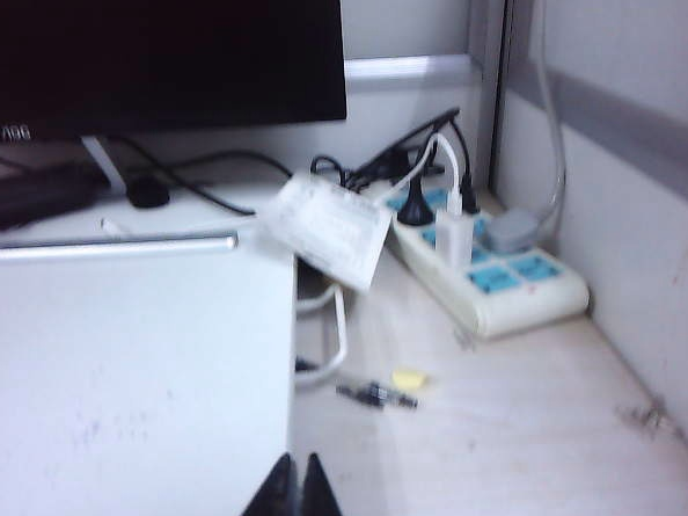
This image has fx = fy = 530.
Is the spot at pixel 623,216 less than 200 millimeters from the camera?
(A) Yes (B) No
(B) No
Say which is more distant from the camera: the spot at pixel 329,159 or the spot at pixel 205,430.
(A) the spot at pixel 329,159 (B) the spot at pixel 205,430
(A) the spot at pixel 329,159
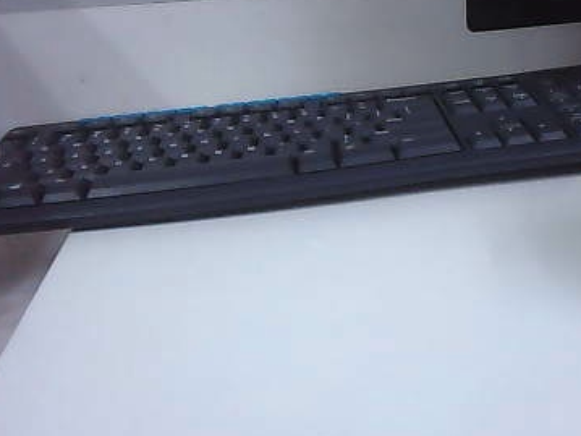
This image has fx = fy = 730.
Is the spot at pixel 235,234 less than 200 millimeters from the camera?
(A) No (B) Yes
(A) No
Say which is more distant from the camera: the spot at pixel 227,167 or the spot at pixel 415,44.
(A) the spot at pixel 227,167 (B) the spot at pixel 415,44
(B) the spot at pixel 415,44
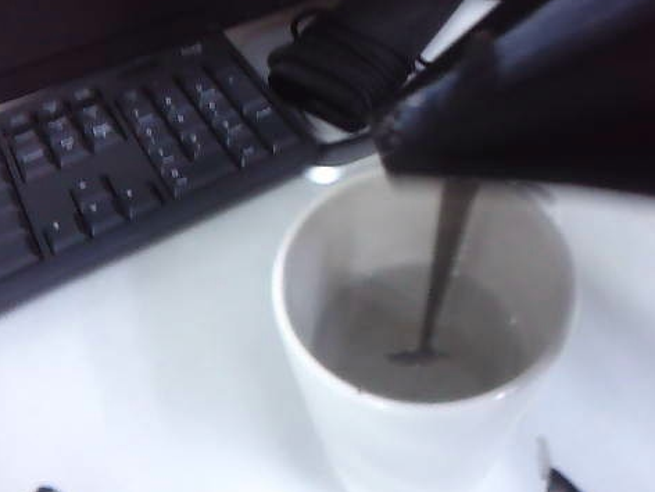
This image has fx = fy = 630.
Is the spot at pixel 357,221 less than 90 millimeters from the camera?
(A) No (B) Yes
(A) No
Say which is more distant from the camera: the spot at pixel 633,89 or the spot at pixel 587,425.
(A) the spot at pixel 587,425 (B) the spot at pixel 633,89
(A) the spot at pixel 587,425
